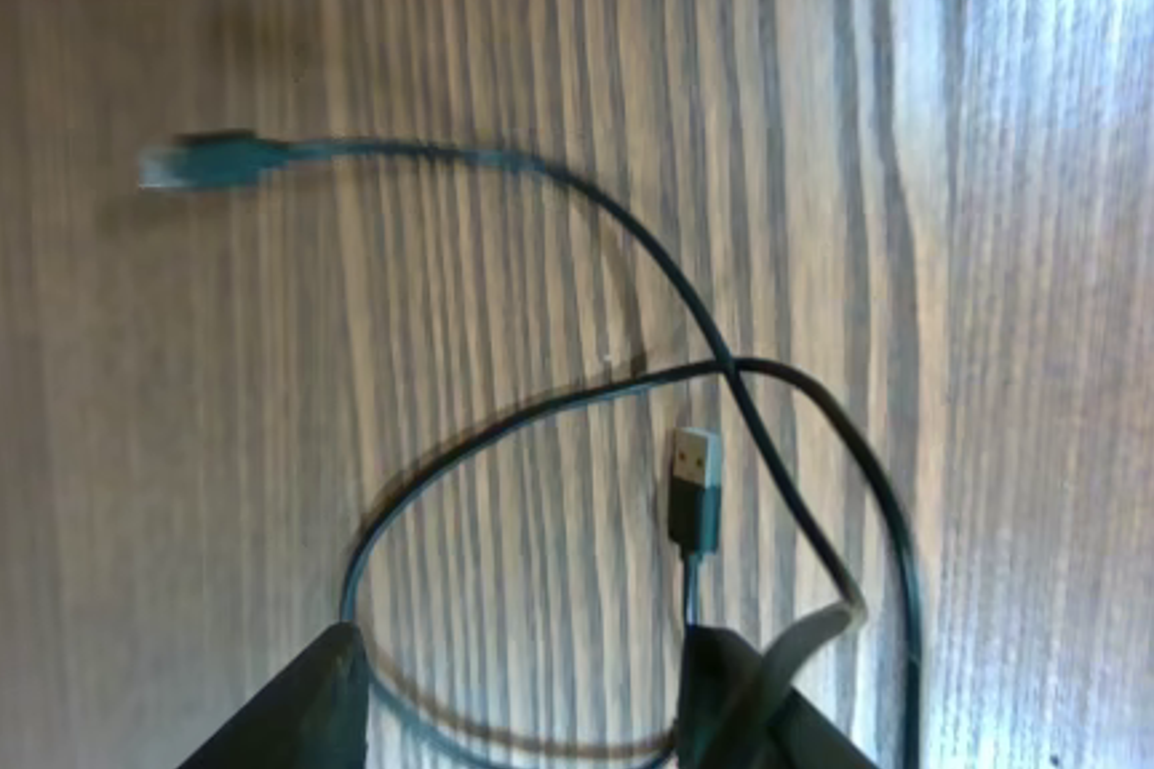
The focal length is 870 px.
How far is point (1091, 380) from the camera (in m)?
0.217
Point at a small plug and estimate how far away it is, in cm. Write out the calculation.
Pixel: (215, 161)
Opposite edges: (141, 167), (293, 153)
Span in pixels = sqrt((293 - 141)^2 + (167 - 153)^2) = 153 px
True span: about 3.7 cm
Distance = focal length * true span / span in pixels = 870 * 3.7 / 153 = 21.0 cm
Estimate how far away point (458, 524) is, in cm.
22.1
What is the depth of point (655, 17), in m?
0.203
